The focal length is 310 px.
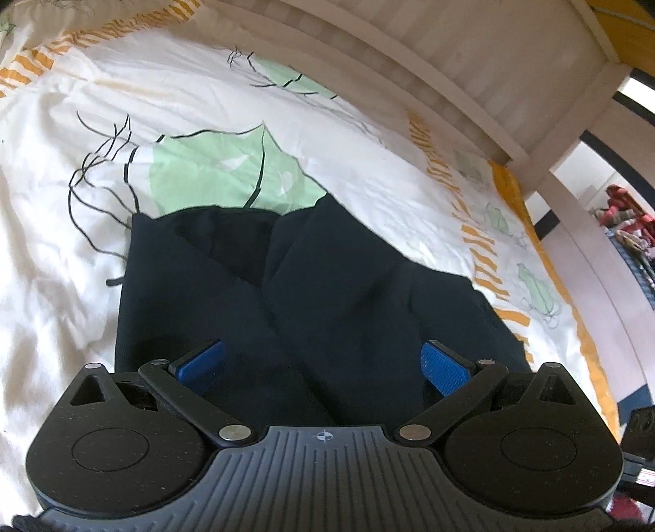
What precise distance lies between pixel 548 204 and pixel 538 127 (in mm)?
364

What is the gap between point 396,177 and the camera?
48.7cm

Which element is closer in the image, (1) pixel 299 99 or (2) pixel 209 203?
(2) pixel 209 203

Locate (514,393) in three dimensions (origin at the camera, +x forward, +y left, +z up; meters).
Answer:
(0.077, -0.060, -0.037)

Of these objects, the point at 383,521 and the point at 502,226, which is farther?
the point at 502,226

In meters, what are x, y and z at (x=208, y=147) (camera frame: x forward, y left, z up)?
(0.304, 0.127, 0.141)

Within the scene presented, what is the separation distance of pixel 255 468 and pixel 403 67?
1134 millimetres

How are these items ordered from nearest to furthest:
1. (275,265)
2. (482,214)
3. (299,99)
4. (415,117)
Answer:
(275,265) → (299,99) → (482,214) → (415,117)

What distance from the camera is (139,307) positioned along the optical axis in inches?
5.90

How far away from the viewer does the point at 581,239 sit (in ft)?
2.46

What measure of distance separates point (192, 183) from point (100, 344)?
0.17m

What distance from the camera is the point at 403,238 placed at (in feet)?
1.25

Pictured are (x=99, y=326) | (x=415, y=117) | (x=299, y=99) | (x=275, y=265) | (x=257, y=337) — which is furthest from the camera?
(x=415, y=117)

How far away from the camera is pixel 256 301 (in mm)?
202

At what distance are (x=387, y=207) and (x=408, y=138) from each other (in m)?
0.44

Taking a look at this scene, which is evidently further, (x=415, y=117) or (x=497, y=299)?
(x=415, y=117)

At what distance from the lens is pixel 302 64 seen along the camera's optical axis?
0.67 m

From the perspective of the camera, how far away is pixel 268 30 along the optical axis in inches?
28.05

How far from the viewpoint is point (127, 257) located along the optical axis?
0.17 metres

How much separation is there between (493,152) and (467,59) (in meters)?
0.42

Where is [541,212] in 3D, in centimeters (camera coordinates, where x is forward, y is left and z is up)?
(95.1, -84.9, 24.0)

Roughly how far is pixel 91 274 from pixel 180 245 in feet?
0.21

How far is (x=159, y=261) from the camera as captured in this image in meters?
0.17
